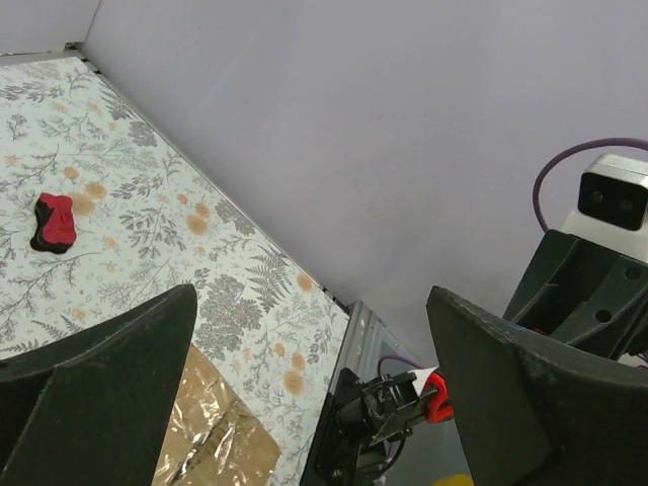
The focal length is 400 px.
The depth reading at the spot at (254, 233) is 76.5 centimeters.
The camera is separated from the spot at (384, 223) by 75.5 centimeters.
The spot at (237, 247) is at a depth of 70.8 centimeters.
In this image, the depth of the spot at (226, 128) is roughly 74.3 centimeters.
